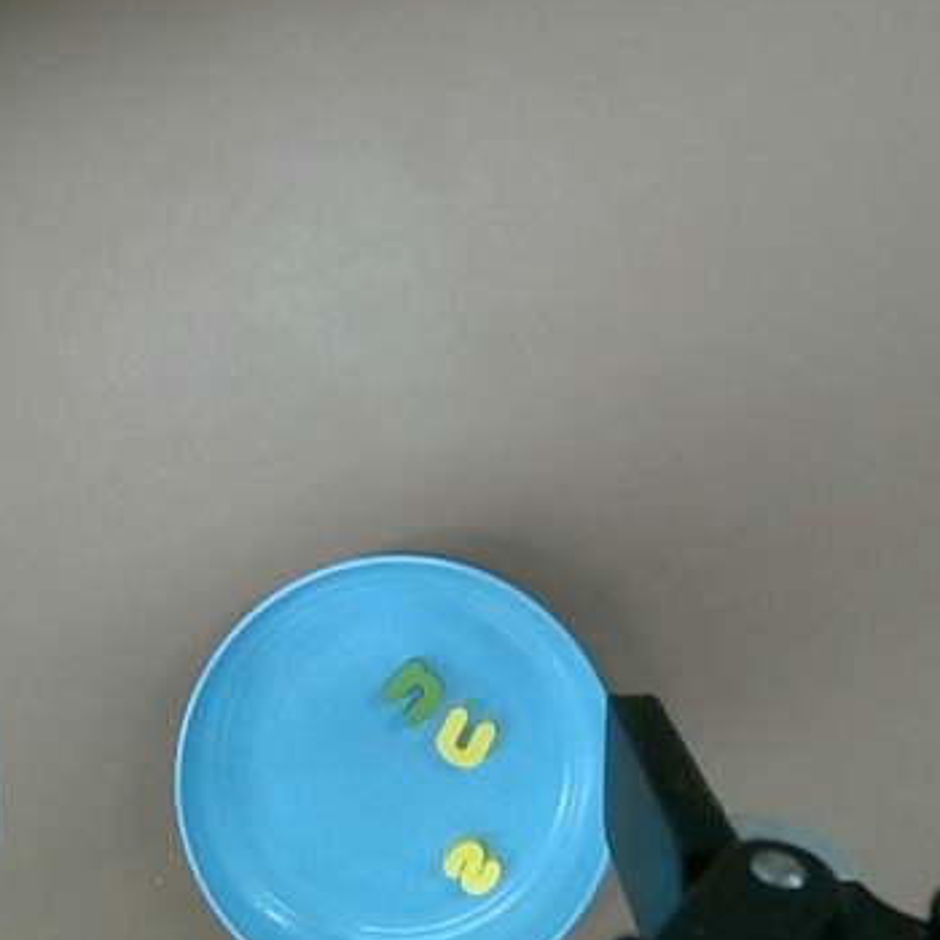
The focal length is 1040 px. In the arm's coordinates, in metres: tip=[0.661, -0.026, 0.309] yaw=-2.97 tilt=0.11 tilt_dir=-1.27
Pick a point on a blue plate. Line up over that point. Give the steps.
Blue plate: pixel (393, 756)
Spot straight below the gripper: (359, 472)
Offset right in the picture ≈ 0.013 m
Offset up in the picture ≈ -0.129 m
Picture right, in the arm's axes = (cos(yaw), sin(yaw)) = (cos(-2.97), sin(-2.97)) = (-0.985, -0.171)
Picture up, in the arm's axes = (-sin(yaw), cos(yaw)) = (0.171, -0.985)
Move = offset right · picture right + offset up · picture up = 0.013 · (-0.985, -0.171) + (-0.129) · (0.171, -0.985) = (-0.035, 0.125) m
New position = tip + move = (0.661, -0.026) + (-0.035, 0.125) = (0.626, 0.099) m
Distance to move = √((-0.035)² + 0.125²) = 0.130 m
Already lined up (within 0.02 m)? 0.130 ≥ 0.02, so no
